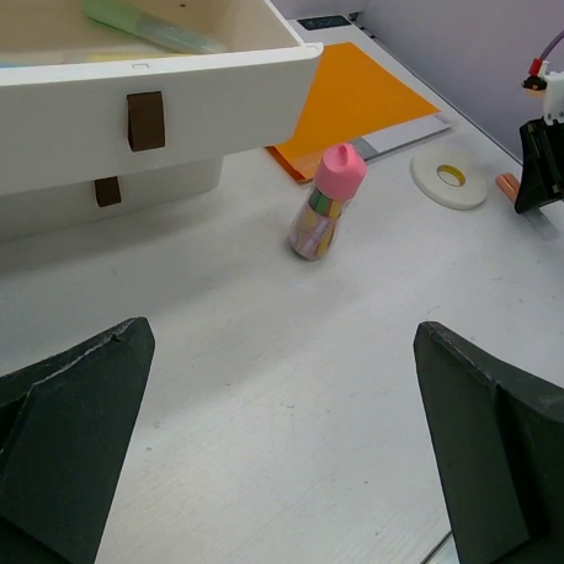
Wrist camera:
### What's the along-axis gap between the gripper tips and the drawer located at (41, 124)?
0.148m

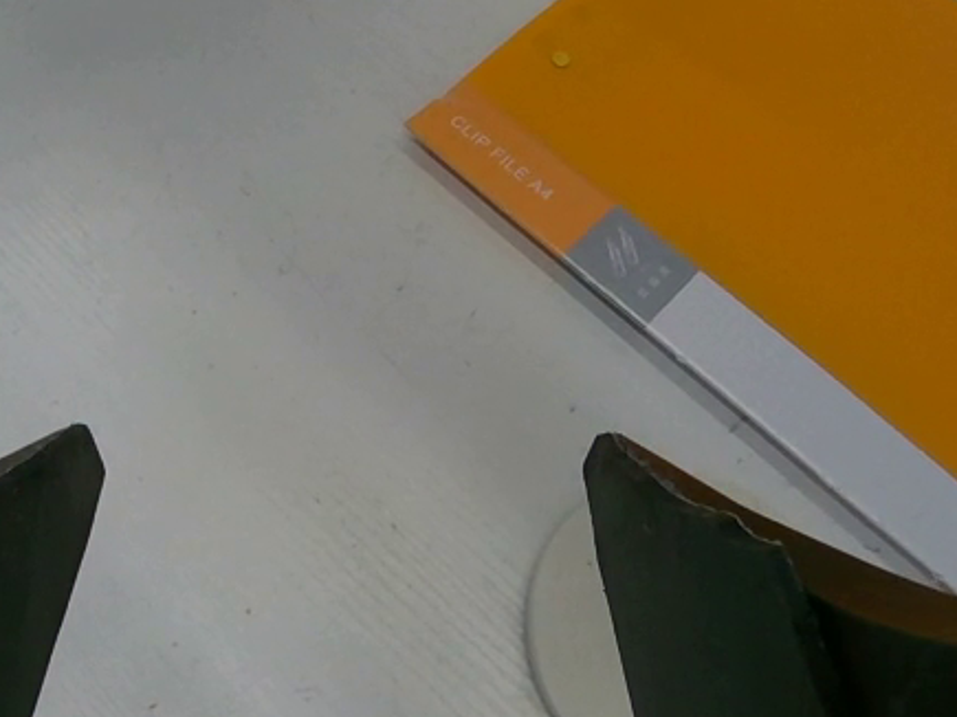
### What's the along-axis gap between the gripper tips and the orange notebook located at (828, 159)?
0.212m

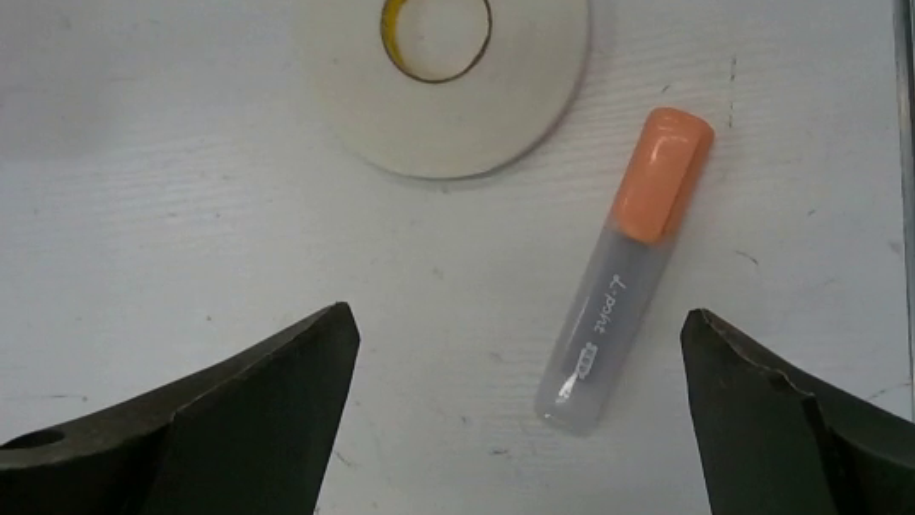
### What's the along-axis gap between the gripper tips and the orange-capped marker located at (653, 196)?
0.073m

